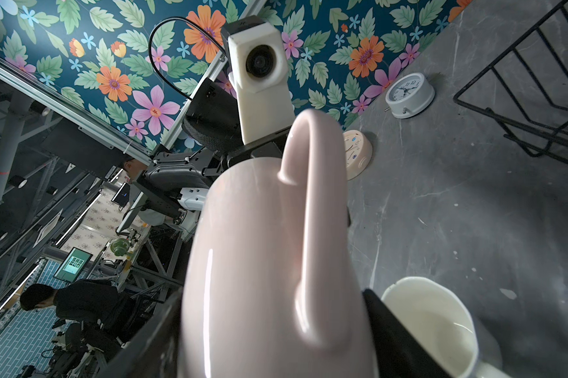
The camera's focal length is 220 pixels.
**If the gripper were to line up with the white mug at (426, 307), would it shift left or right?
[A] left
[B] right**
B

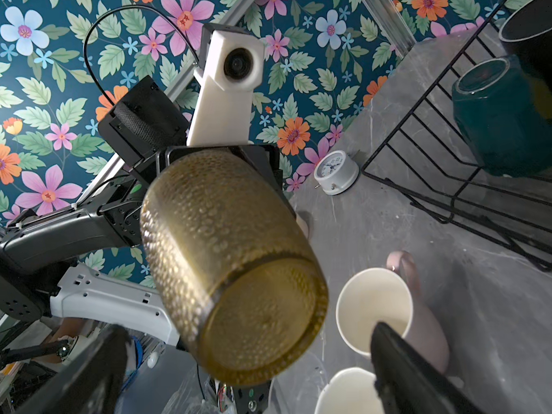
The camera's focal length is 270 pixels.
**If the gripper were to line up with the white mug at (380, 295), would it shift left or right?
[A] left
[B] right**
B

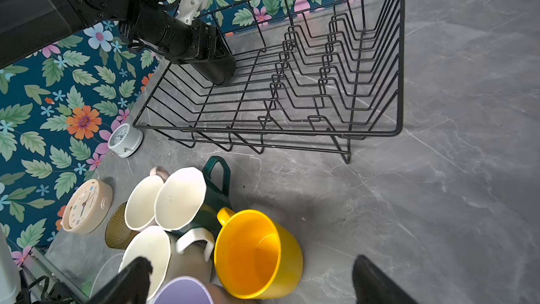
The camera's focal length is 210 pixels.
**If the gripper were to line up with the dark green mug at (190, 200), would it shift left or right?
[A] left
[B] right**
A

